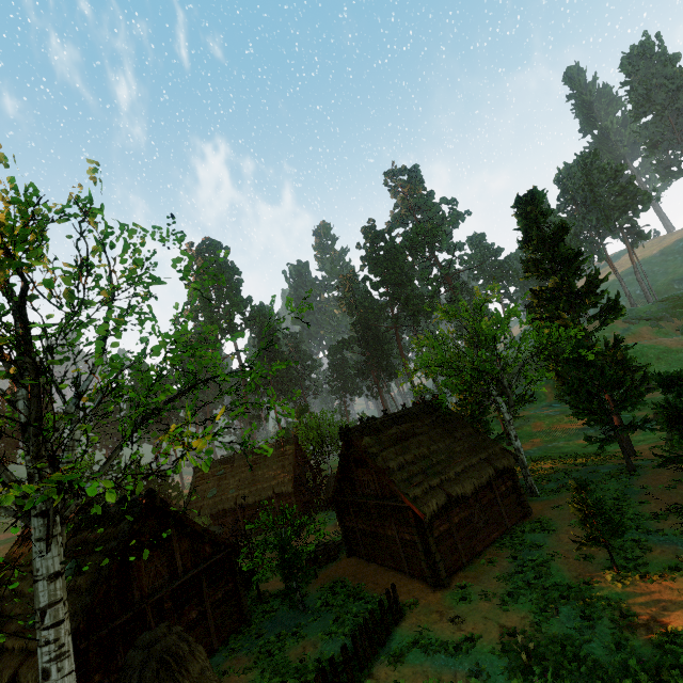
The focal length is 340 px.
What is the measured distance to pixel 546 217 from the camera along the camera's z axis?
1233 inches

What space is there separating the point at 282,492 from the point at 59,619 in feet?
91.3

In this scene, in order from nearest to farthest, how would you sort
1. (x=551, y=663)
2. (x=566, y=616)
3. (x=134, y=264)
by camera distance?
1. (x=134, y=264)
2. (x=551, y=663)
3. (x=566, y=616)

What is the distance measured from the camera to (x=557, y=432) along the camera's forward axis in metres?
40.0

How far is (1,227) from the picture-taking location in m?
5.04

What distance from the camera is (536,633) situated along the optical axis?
11516 mm

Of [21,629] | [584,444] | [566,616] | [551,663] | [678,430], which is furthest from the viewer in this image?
[584,444]

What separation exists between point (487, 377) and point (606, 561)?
10849 millimetres

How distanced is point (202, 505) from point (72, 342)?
32661 mm

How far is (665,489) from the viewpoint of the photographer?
1836 cm

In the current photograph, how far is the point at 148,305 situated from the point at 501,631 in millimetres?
16337

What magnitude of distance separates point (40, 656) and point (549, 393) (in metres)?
63.9

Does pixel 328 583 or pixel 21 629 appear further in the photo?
pixel 328 583

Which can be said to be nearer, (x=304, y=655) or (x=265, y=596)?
(x=304, y=655)

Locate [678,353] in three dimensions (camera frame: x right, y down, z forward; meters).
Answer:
(46.83, 1.71, 47.50)

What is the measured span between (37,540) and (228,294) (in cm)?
7117

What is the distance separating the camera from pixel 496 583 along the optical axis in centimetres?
1480

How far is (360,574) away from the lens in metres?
19.2

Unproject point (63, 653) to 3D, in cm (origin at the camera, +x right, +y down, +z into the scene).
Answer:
(-634, 712, 779)

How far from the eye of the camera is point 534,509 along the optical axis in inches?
816

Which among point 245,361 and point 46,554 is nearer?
point 46,554

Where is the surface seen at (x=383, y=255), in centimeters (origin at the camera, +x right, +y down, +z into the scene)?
(831, -1693, 6731)

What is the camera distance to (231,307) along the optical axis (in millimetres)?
70312
